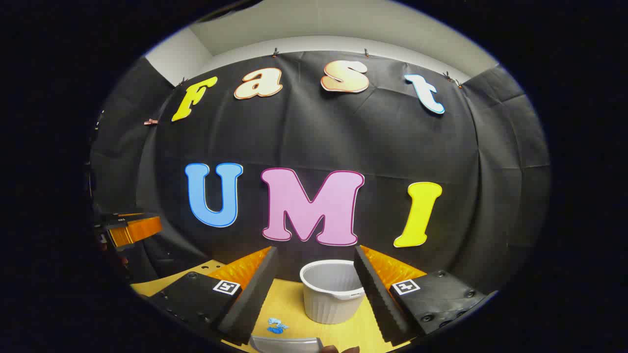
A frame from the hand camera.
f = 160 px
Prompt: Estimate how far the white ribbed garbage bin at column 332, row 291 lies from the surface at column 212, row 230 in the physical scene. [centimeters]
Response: 63.6 centimeters

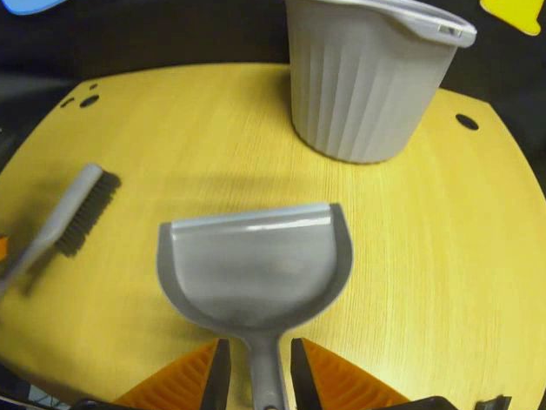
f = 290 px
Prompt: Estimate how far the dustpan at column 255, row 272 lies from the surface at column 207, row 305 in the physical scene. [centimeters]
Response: 5.9 centimeters

